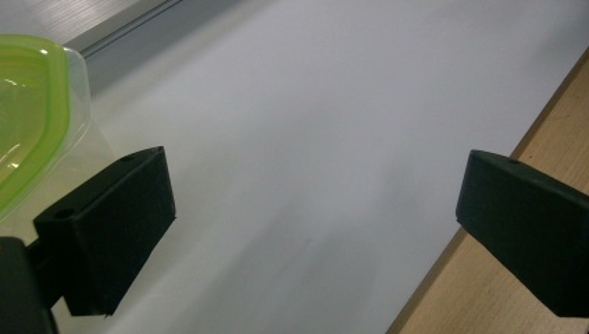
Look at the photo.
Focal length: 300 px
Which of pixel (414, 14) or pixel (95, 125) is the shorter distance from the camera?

pixel (95, 125)

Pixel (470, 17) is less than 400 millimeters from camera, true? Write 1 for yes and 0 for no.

1

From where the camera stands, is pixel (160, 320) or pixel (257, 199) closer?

pixel (160, 320)

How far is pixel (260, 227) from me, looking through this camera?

138 millimeters

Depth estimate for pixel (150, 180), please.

82 millimeters

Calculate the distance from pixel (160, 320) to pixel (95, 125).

123 millimeters

